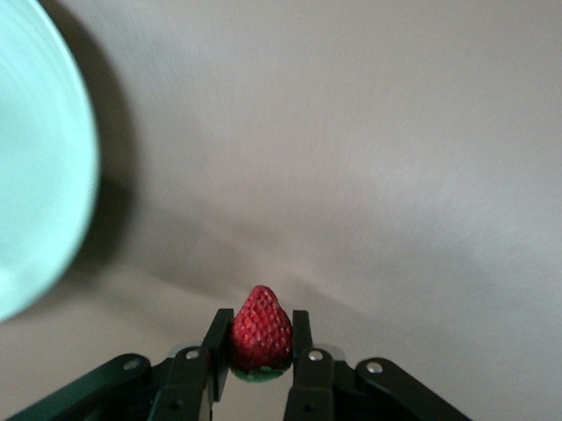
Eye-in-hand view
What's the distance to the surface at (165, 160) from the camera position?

18.3 centimeters

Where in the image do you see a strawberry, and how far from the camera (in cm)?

(260, 328), 13.8 centimeters

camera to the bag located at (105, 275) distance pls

not in the image

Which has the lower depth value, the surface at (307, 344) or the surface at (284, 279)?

the surface at (307, 344)

